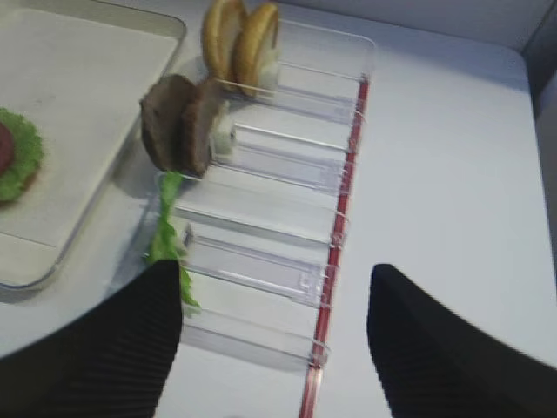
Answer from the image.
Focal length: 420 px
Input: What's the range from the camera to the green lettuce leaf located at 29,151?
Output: 16.1 inches.
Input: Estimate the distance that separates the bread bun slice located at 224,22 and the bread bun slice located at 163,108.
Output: 5.0 inches.
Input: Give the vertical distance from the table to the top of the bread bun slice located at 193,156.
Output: 3.8 inches.
